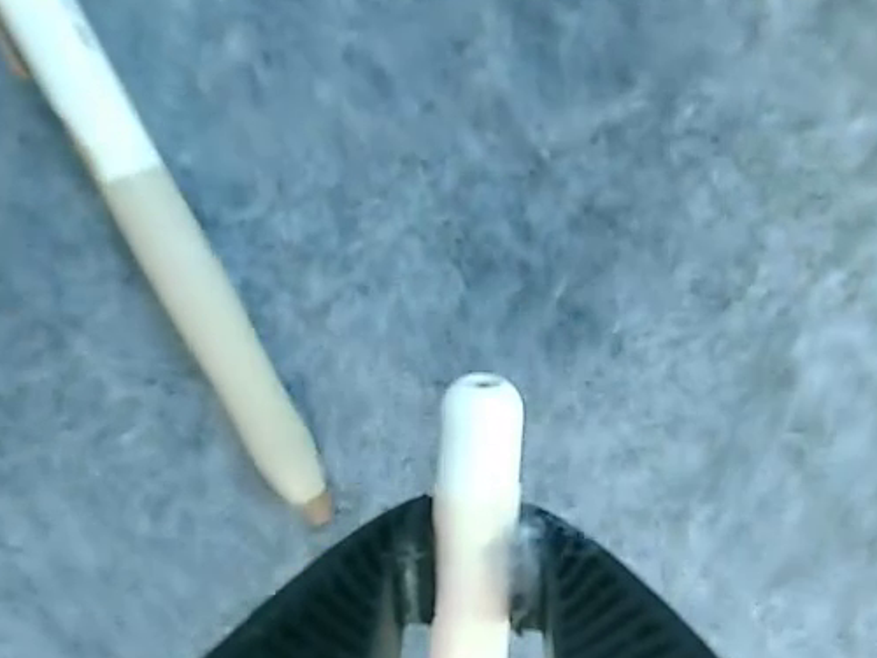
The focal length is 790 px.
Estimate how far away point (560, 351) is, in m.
0.145
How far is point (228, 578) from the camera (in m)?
0.157
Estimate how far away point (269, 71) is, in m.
0.129
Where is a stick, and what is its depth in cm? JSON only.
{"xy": [483, 409], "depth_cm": 11.3}
